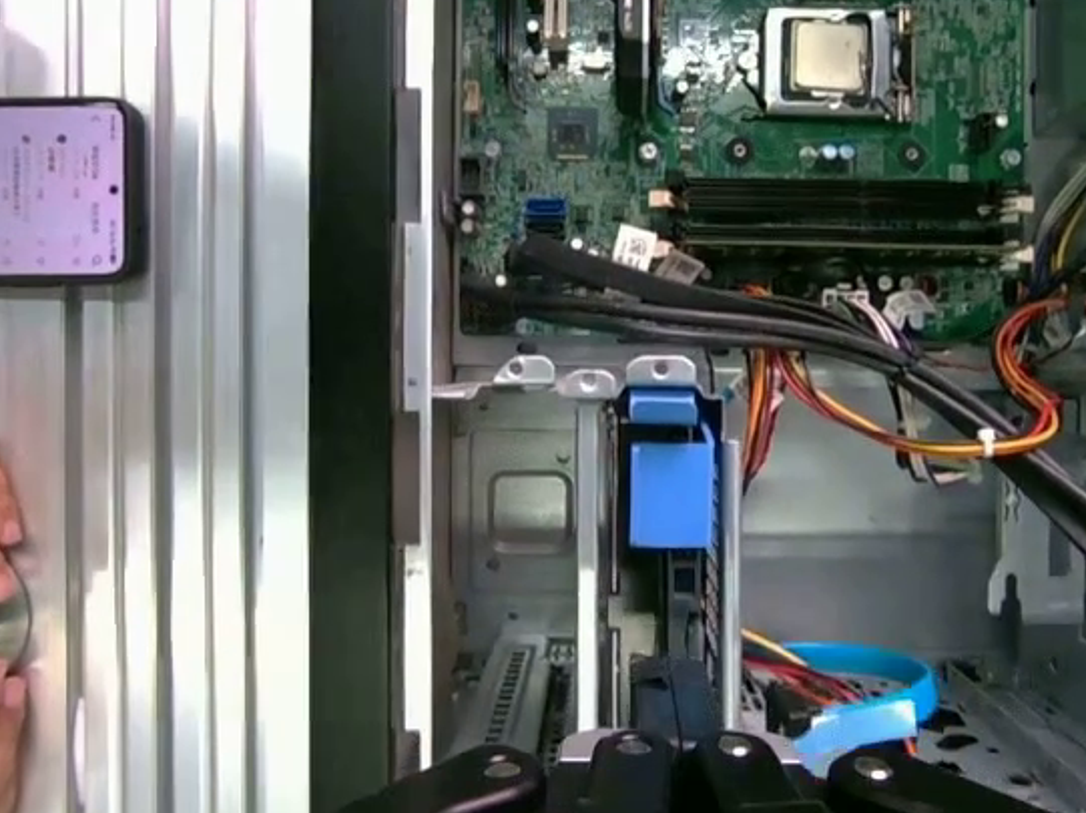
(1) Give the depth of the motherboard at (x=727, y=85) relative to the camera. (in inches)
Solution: 13.3
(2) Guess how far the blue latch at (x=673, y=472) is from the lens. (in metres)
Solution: 0.199
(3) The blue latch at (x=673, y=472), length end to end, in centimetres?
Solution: 4.0
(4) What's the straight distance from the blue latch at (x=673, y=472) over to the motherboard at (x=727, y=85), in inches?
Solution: 8.2
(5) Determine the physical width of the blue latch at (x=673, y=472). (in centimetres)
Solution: 2.1
